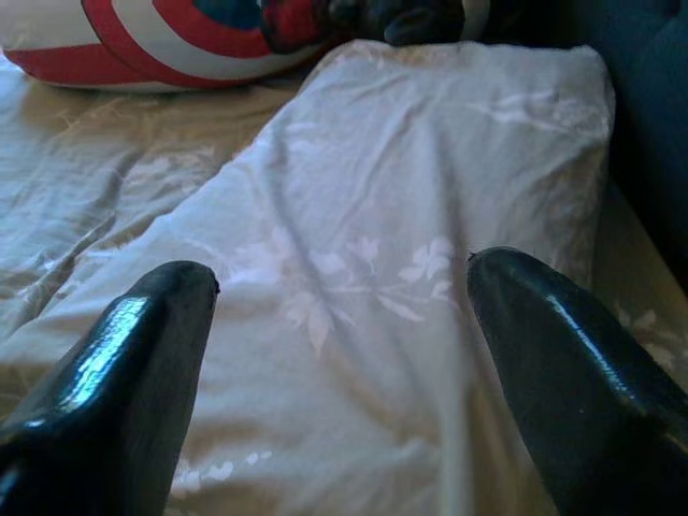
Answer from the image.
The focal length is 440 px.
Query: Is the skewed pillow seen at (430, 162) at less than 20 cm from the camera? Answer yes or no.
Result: no
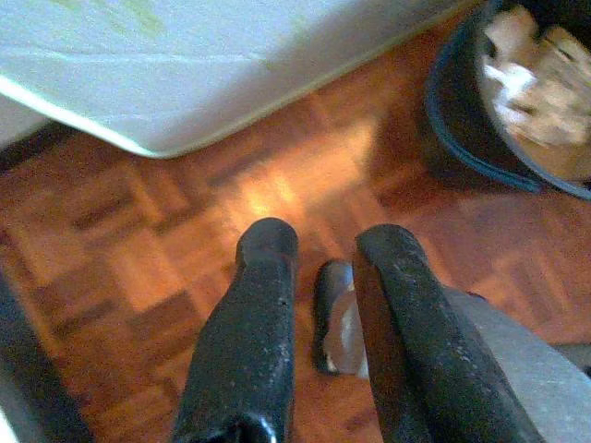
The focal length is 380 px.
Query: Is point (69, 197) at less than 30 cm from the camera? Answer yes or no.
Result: no
